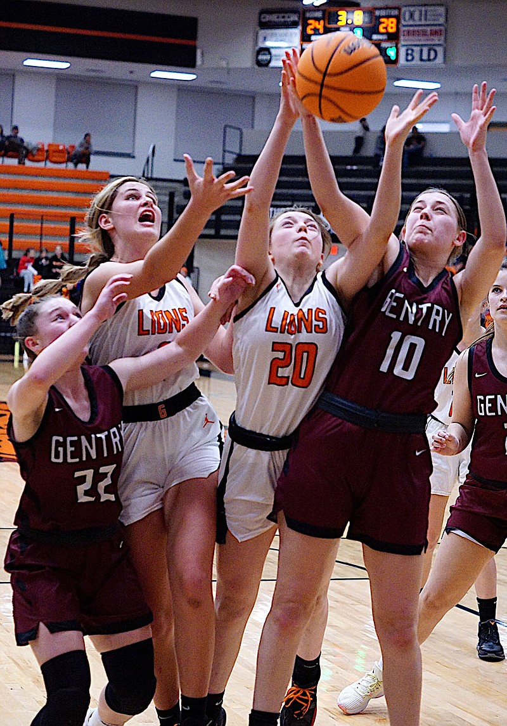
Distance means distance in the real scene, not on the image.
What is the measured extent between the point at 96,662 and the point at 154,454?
1.47m

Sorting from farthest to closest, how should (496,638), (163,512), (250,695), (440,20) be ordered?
(440,20), (496,638), (250,695), (163,512)

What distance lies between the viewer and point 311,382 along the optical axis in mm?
3148

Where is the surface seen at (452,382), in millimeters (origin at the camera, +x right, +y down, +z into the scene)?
(1118, 107, 4996)

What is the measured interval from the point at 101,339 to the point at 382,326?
1.06 m

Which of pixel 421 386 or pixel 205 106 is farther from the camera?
pixel 205 106

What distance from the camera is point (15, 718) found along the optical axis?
354cm

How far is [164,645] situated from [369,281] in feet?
4.98

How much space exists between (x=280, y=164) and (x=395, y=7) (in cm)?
1781

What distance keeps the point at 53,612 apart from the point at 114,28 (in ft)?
67.0

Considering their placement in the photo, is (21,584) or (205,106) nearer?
(21,584)

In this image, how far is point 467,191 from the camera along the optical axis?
1934cm

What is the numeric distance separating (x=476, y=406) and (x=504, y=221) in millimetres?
1205

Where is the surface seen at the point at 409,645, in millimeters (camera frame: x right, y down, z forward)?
(524, 950, 3000)

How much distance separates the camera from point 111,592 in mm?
2936

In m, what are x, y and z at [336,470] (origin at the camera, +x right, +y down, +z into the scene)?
(0.28, 0.36, 2.99)

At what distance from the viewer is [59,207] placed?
2198 cm

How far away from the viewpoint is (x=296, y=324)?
10.4 feet

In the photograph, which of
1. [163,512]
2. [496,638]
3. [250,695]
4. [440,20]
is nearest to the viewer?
[163,512]

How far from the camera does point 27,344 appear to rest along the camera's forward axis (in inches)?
121

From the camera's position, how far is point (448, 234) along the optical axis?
3174 millimetres

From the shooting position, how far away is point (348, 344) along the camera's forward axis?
10.1ft

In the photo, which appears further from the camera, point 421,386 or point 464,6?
point 464,6
